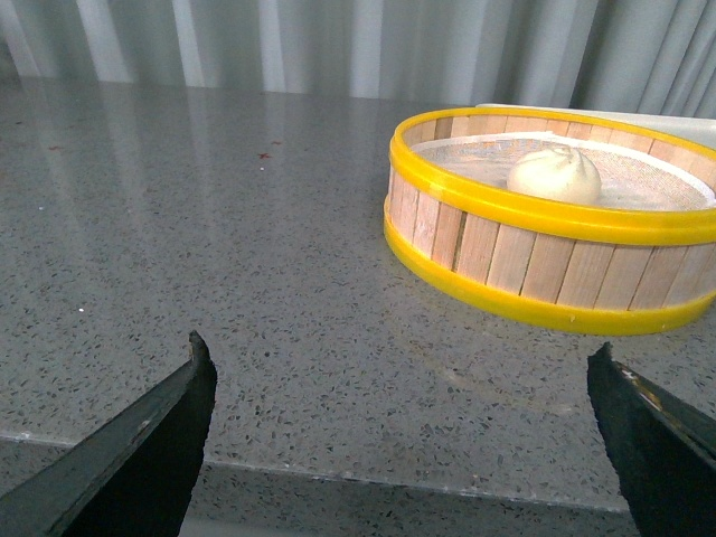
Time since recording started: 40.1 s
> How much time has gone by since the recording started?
It has been 40.1 seconds since the recording started.
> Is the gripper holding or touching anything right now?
No, nothing at all
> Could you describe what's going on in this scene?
A dark grey speckled surface stretches out in front of a pale, ridged backdrop. On the right sits a round wooden-slatted container with yellow bands, holding a cream-coloured bun, and a whitish object is partly visible behind it. Two dark gripper fingers reach in from the bottom corners.
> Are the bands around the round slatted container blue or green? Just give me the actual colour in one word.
Yellow
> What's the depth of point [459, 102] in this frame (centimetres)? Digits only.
74.4
